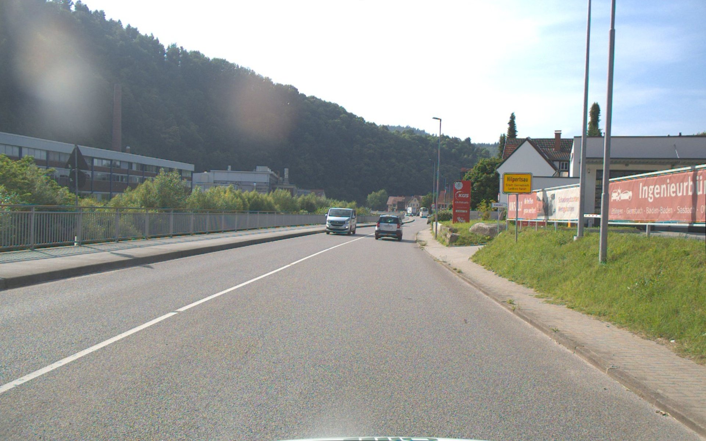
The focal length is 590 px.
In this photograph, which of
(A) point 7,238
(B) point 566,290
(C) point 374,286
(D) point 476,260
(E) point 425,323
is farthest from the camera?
(D) point 476,260

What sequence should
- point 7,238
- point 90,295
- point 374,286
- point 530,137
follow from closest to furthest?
1. point 90,295
2. point 374,286
3. point 7,238
4. point 530,137

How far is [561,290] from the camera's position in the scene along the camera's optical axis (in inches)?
451

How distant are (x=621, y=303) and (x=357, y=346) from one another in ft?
15.6

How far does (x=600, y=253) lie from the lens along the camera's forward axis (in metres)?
11.6

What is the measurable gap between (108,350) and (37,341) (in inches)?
37.5

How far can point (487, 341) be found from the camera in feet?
23.6

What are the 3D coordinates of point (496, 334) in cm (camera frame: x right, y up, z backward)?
(178, -144, -765)

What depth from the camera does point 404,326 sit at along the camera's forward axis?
8.09 m

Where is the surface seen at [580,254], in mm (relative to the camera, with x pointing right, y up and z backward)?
(4580, -734, -12242)

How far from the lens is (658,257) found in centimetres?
990

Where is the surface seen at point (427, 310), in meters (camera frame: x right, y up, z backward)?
(1.11, -1.44, -9.56)

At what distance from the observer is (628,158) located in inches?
1551

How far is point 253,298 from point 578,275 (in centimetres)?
628

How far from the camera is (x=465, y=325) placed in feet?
26.9

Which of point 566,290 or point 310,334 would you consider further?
point 566,290

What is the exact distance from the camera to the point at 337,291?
37.0 feet

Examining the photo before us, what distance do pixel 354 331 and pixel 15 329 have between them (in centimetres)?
399

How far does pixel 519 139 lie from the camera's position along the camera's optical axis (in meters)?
76.4

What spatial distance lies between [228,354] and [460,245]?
2420 centimetres

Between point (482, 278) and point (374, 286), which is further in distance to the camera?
point (482, 278)

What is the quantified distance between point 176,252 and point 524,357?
14.7 meters

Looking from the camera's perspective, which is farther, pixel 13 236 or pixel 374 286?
pixel 13 236
